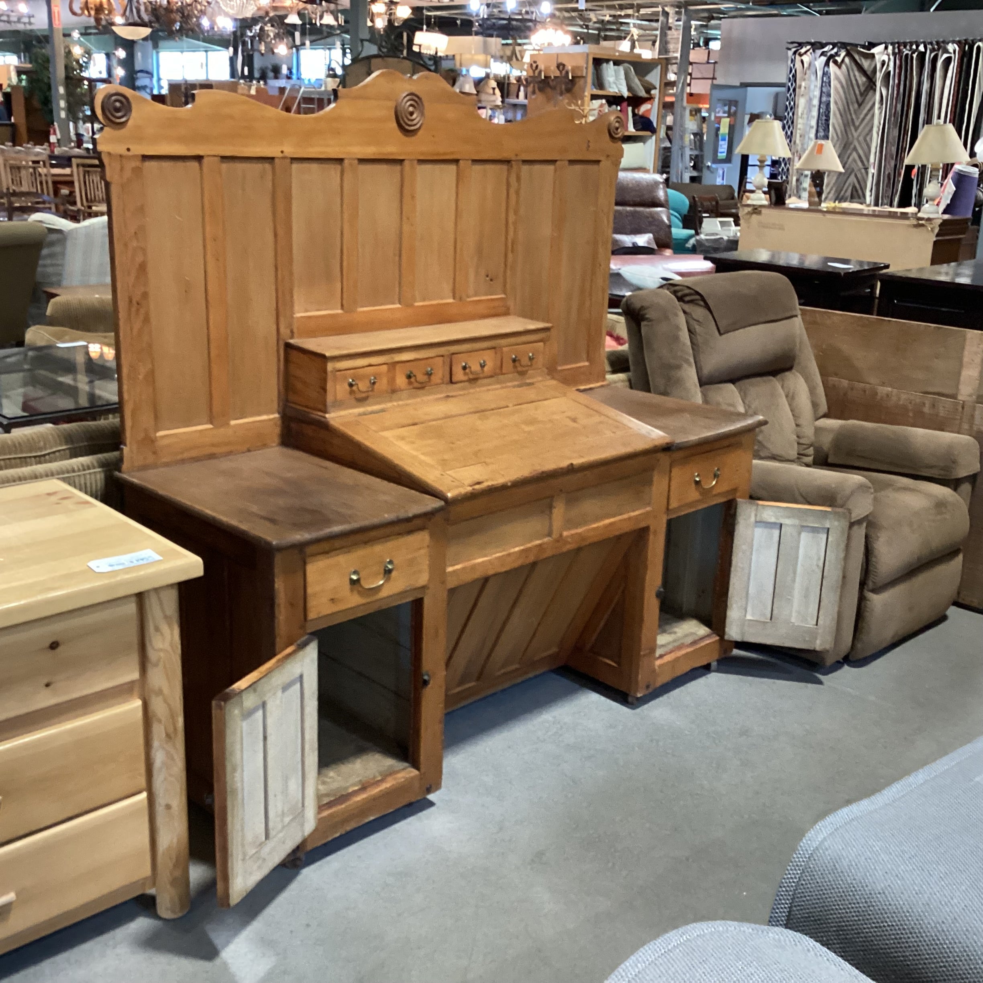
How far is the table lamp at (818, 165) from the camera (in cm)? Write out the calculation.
Edge pixels: (828, 140), (809, 206)
Real size ≈ 42.3 cm
Size in pixels = √((828 - 809)² + (206 - 140)²) = 69 px
Focal length ≈ 1090 px
Distance from the camera = focal length × real size / size in pixels = 1090 × 42.3 / 69 = 668.2 cm
